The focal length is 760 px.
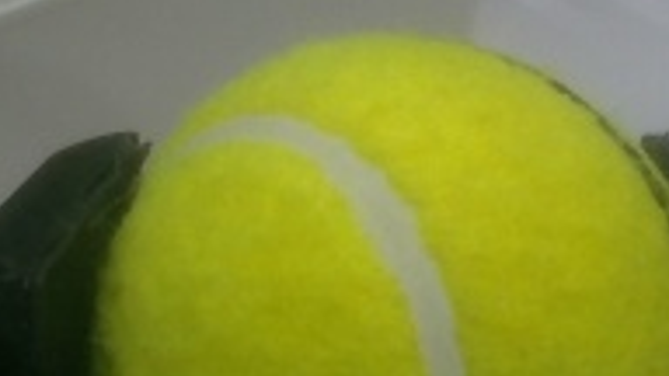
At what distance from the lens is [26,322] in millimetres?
63

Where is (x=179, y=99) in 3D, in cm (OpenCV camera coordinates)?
(-4.4, -2.5, 21.2)

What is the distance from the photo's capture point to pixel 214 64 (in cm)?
21.1

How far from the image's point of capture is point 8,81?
0.574 feet

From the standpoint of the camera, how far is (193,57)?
205 mm

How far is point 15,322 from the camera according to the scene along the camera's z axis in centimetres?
6.3

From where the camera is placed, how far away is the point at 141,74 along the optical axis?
197 mm

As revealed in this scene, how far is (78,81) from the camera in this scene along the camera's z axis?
0.187m

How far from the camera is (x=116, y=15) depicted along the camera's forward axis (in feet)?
0.596

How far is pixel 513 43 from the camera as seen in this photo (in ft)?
0.982

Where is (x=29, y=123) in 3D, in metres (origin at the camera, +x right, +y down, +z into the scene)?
(-0.076, -0.016, 0.186)

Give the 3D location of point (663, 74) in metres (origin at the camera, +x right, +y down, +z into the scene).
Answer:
(0.125, -0.043, 0.287)
